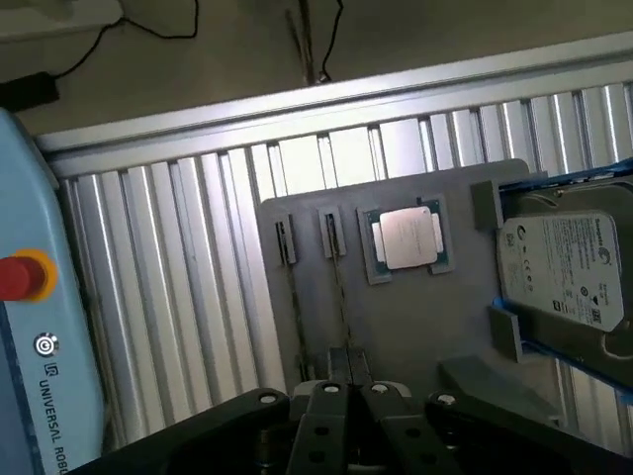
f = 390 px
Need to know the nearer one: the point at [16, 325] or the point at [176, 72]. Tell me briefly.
The nearer one is the point at [16, 325].
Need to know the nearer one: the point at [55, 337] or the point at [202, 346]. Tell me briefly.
The nearer one is the point at [55, 337].
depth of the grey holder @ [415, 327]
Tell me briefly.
The depth is 0.296 m.
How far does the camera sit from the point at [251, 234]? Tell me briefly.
Looks like 0.307 m.
